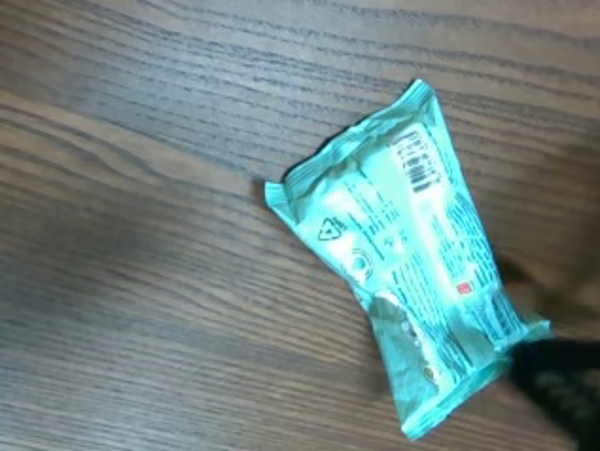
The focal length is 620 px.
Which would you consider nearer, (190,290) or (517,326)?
(190,290)

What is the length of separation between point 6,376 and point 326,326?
0.14 metres

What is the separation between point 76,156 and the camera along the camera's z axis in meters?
0.23

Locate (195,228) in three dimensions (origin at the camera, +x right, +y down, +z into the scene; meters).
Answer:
(-0.043, 0.001, 0.248)

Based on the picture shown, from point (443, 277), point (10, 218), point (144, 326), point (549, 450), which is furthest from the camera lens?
point (549, 450)

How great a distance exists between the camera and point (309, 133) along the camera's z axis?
0.26 metres

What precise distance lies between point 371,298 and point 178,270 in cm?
8.5

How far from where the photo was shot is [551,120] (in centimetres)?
29.0

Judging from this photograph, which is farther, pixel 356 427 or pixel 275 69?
pixel 356 427

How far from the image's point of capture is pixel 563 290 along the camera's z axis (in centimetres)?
31.4

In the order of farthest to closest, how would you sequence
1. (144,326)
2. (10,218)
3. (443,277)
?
1. (443,277)
2. (144,326)
3. (10,218)

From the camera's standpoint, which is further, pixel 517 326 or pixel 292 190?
pixel 517 326

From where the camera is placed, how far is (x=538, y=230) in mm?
302

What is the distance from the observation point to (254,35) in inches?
9.40

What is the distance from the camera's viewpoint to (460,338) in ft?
0.92

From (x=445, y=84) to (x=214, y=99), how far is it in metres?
0.10

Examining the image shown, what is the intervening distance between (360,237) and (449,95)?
7.3cm

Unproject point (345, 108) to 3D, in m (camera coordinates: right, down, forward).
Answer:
(0.018, -0.048, 0.257)

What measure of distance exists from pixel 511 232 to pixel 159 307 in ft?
0.55

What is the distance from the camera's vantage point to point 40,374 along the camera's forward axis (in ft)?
0.79

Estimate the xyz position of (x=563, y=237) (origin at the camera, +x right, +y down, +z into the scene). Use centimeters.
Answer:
(12.6, 0.6, 30.7)

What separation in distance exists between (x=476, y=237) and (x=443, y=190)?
0.03 metres

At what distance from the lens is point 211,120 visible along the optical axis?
24.0cm
